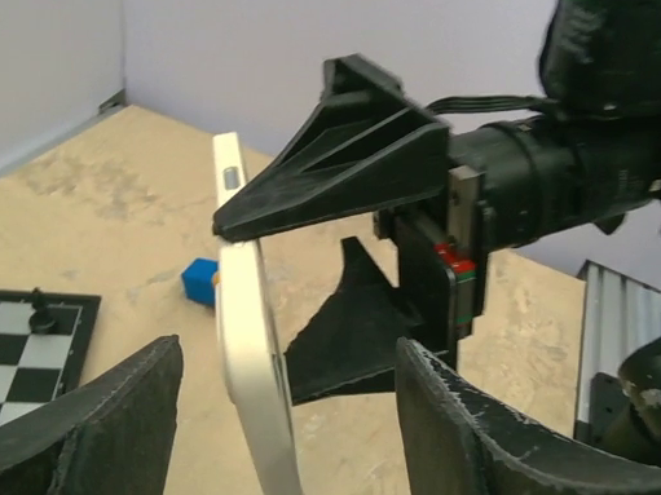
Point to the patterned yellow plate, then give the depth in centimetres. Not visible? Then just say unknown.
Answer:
unknown
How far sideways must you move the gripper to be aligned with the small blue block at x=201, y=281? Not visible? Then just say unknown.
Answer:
Left 10.7 cm
